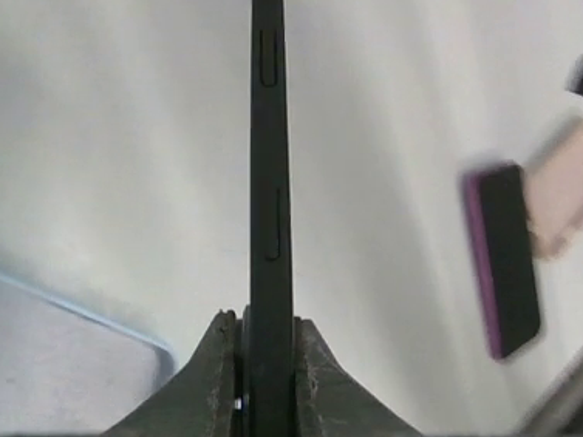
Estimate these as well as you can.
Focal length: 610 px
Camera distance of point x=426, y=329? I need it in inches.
15.9 in
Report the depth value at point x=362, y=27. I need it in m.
0.380 m
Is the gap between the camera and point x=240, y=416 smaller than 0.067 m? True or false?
false
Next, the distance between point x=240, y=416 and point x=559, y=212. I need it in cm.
48.9 cm
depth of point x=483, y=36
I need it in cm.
46.9 cm
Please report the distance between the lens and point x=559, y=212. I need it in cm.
52.7 cm
